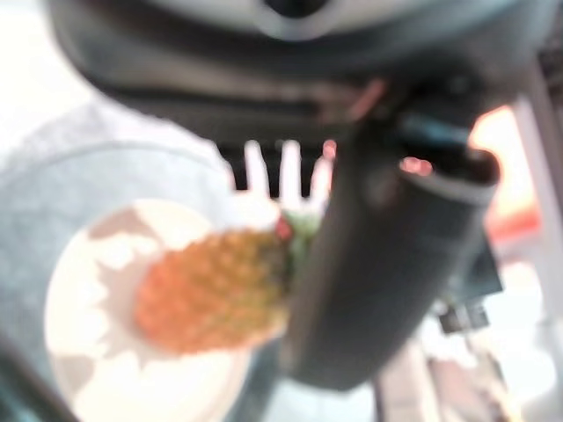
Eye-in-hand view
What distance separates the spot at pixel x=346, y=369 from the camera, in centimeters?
8.4 cm
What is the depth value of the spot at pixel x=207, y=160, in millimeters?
301 mm
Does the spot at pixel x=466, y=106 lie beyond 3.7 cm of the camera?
yes
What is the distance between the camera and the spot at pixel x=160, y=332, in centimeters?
16.8 cm
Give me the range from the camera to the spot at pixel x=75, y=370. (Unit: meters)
0.130 m
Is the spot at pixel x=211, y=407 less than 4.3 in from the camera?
no
